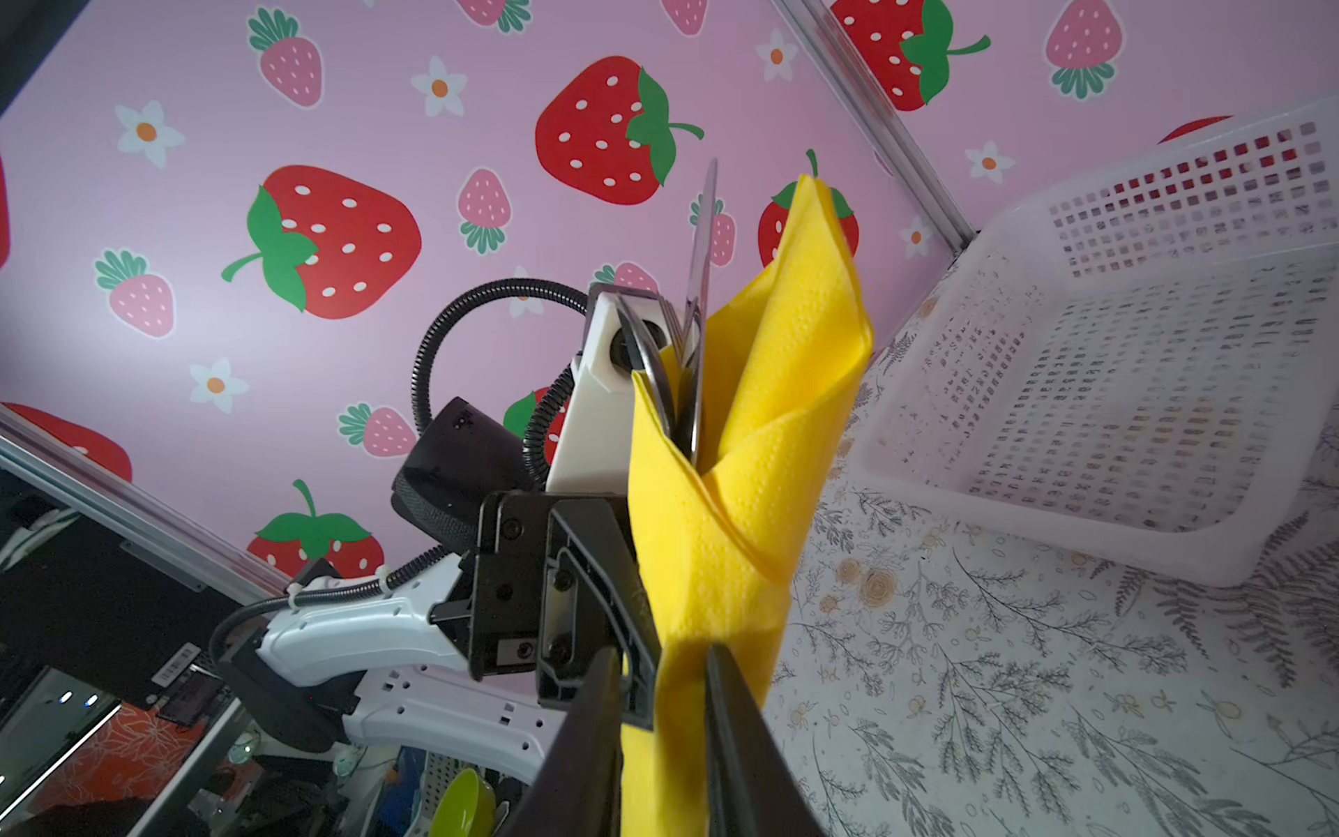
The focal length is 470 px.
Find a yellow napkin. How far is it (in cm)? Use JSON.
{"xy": [722, 524], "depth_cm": 9.5}
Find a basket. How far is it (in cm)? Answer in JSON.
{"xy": [1104, 405], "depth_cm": 40.2}
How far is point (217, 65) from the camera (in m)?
0.527
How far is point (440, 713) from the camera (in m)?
0.392
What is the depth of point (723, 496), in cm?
9.8
